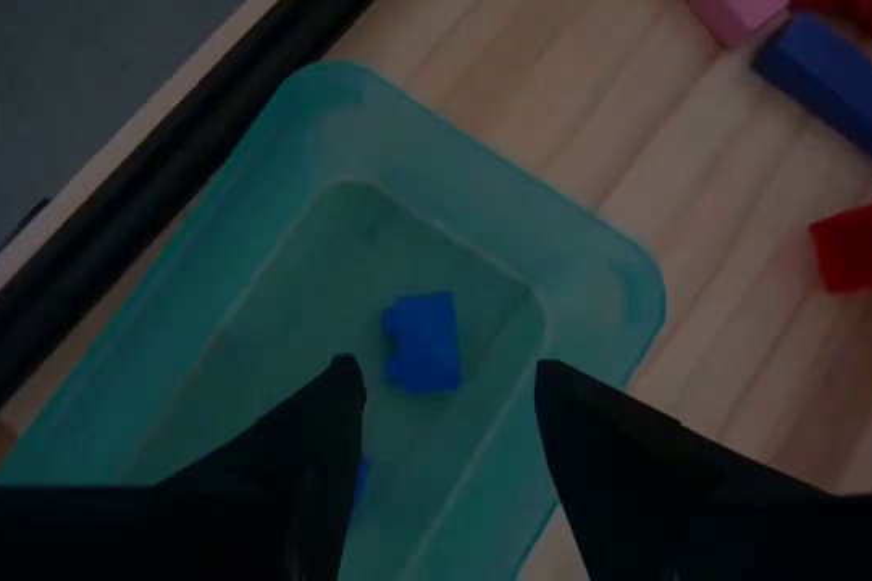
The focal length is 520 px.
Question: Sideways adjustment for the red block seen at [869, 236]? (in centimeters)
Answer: It's 16.8 cm right.

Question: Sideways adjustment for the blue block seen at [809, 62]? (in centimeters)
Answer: It's 15.7 cm right.

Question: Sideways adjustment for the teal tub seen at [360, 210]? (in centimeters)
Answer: It's 2.9 cm left.

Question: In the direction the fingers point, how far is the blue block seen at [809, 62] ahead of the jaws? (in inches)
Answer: 5.5 in more.

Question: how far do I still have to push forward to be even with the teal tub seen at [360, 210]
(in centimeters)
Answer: About 10.9 cm, forward only.

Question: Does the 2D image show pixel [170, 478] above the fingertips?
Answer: No.

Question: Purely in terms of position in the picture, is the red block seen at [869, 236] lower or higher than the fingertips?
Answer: In the picture, the red block seen at [869, 236] appears higher than the fingertips.

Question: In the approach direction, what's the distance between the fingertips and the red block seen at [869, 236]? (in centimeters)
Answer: 10.0 cm along the approach axis.

